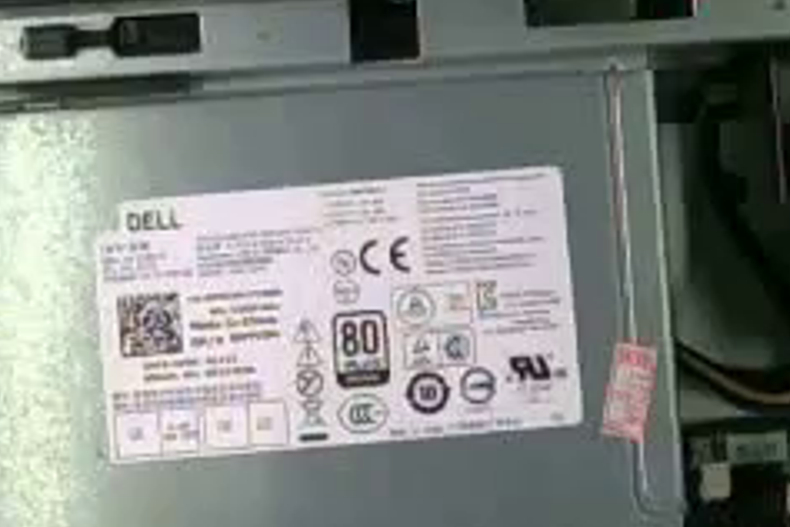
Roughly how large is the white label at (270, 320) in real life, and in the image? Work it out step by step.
True size ≈ 7.7 cm
Edge pixels: (102, 334), (571, 295)
Apparent size = √((571 - 102)² + (334 - 295)²) = 471 px
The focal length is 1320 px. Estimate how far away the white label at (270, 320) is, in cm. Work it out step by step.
Depth = focal length · true size / apparent size = 1320 · 7.7 / 471 = 21.6 cm
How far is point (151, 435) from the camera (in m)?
0.21
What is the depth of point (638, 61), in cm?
21.7
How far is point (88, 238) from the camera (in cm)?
21.6
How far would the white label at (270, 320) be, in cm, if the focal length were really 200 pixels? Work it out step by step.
Depth = focal length · true size / apparent size = 200 · 7.7 / 471 = 3.3 cm
